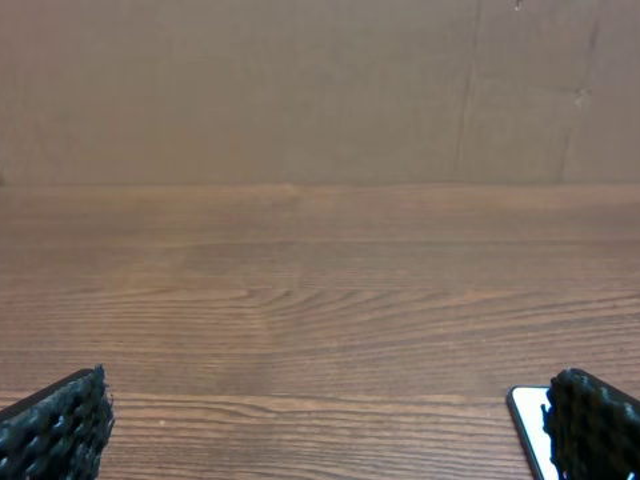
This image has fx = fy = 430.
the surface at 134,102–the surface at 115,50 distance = 65 mm
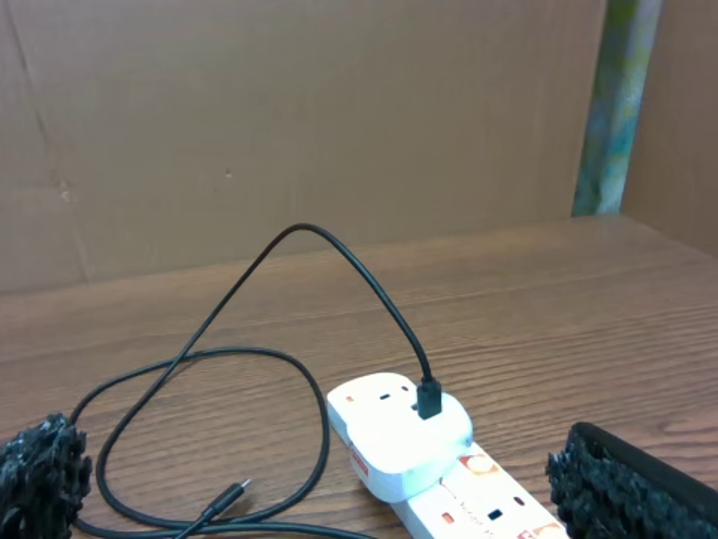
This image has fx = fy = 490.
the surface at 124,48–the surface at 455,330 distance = 453 mm
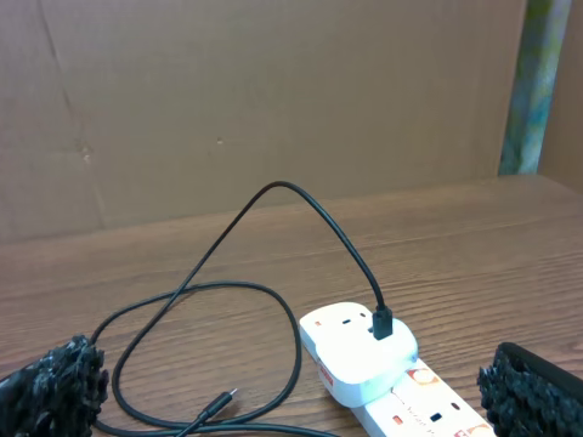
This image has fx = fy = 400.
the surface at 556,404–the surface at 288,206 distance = 567 mm
